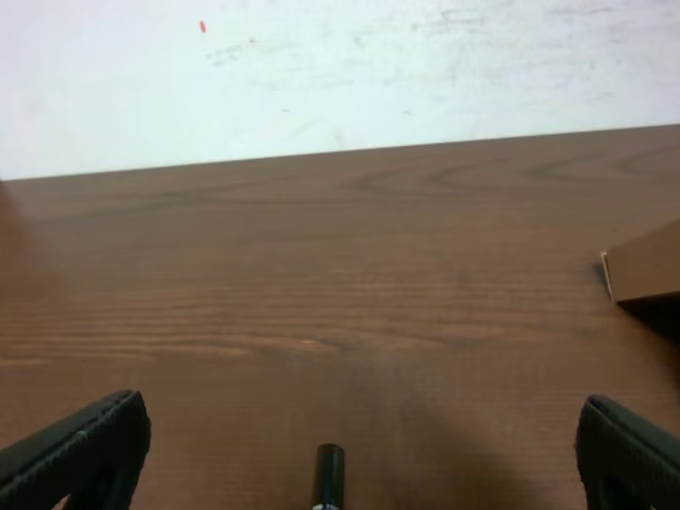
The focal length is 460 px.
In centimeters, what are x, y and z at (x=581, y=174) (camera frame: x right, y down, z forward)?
(25.8, -8.6, 47.9)

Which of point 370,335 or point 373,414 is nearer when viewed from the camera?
point 373,414

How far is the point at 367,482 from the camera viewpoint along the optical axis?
0.243 m

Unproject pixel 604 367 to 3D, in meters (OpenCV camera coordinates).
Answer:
(0.166, 0.071, 0.281)

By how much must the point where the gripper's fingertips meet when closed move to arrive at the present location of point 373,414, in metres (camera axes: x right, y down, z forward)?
(0.017, 0.062, 0.182)

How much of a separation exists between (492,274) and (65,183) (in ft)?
1.888

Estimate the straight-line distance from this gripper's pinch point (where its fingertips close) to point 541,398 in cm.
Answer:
21.7

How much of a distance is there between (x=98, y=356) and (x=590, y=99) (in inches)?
22.56

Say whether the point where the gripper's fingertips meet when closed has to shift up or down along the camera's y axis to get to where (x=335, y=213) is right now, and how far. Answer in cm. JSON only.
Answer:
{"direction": "up", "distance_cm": 7.7}

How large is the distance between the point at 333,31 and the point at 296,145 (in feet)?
0.477

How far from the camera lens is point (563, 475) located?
23.2 cm

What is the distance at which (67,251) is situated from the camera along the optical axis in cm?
48.4

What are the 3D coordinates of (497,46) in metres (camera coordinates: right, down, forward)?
(0.176, -0.234, 0.505)

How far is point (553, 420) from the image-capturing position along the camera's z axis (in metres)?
0.257

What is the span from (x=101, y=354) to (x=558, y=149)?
0.517 metres

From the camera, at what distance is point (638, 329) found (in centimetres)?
30.1

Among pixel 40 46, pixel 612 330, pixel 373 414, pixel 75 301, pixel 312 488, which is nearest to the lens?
pixel 312 488

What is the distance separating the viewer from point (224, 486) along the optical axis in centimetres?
25.2

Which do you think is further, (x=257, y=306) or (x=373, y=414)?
(x=257, y=306)

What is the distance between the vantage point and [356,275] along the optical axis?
0.390 meters

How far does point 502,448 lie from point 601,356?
0.321ft

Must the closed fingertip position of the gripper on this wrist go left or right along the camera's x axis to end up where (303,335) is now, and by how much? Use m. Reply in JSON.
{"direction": "left", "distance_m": 0.029}

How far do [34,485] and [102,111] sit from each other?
626 mm

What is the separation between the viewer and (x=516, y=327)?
1.045ft

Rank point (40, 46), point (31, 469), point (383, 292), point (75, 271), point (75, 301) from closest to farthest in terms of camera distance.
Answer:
point (31, 469) < point (383, 292) < point (75, 301) < point (75, 271) < point (40, 46)

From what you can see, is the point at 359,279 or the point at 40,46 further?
the point at 40,46

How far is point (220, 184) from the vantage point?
1.873ft
